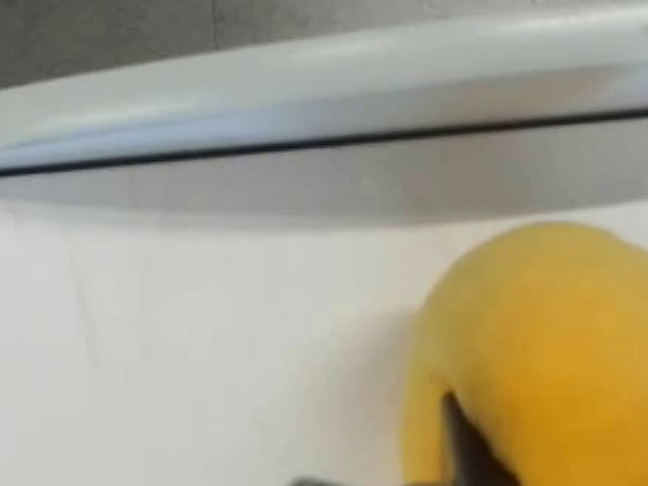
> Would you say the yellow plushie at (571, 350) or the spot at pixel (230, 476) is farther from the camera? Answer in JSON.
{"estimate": "spot at pixel (230, 476)"}
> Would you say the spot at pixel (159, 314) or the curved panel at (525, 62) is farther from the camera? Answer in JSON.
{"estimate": "spot at pixel (159, 314)"}
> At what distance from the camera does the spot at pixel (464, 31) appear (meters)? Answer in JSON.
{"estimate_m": 0.162}
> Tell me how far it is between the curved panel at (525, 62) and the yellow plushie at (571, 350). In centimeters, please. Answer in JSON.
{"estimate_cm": 4.3}
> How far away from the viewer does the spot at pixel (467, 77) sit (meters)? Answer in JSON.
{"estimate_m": 0.164}
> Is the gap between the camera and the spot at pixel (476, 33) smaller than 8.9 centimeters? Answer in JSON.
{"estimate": false}
